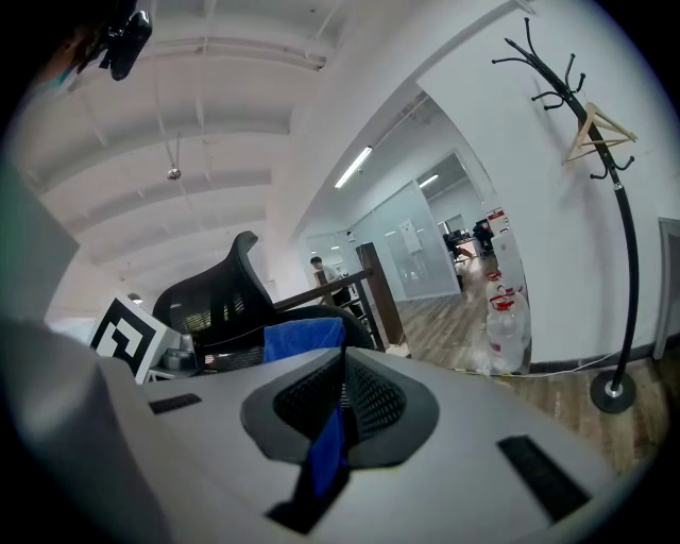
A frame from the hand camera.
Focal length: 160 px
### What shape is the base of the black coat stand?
Round and flat

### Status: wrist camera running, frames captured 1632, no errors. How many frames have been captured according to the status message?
1632 frames

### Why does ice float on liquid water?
Ice floats because water expands as it freezes, making ice less dense than liquid water.

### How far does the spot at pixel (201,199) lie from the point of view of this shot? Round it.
about 260 cm

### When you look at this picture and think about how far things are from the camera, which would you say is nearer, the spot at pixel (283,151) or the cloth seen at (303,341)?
the cloth seen at (303,341)

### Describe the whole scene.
This is a wide fisheye view of a bright office with white walls, a beamed white ceiling and a wood-look floor. A gripper with dark textured fingers is in the foreground, with a black mesh chair and a blue cloth behind it. A coat stand is on the right, some clear plastic bottles are near the wall, and more of the office can be seen through an opening.

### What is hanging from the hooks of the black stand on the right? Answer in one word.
Hanger

